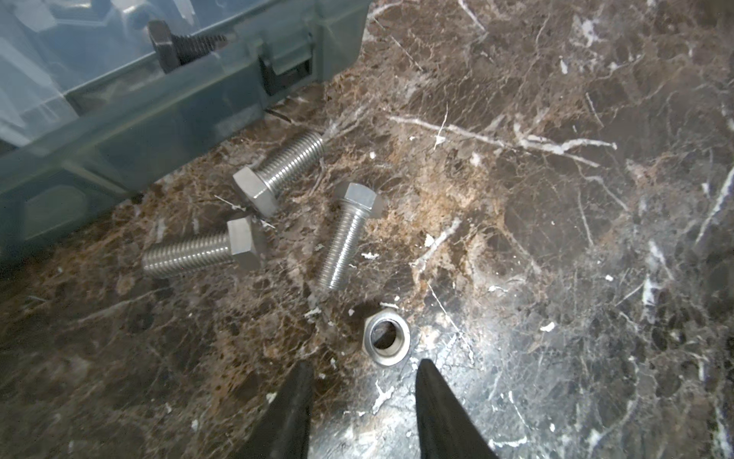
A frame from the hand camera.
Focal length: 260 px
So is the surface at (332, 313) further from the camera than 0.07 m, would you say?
yes

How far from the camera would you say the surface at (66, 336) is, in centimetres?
11.4 cm

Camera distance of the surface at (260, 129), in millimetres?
147 mm

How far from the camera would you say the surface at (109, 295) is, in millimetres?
119 mm

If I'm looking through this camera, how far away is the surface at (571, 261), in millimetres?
165 mm

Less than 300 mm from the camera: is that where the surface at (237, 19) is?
yes

